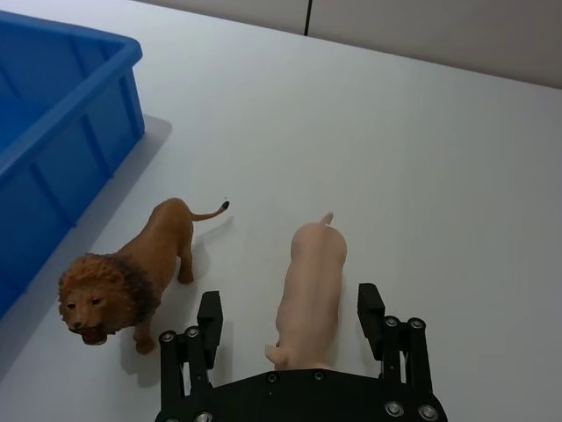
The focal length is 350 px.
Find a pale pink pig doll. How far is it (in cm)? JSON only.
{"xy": [313, 280], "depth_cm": 17.0}
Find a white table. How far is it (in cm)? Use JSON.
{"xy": [439, 157], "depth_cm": 30.8}
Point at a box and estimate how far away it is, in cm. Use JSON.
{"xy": [62, 131], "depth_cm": 18.5}
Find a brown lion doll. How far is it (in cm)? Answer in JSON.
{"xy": [131, 267], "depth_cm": 13.6}
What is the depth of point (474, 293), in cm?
21.9
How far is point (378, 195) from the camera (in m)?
0.270
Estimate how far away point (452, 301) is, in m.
0.214
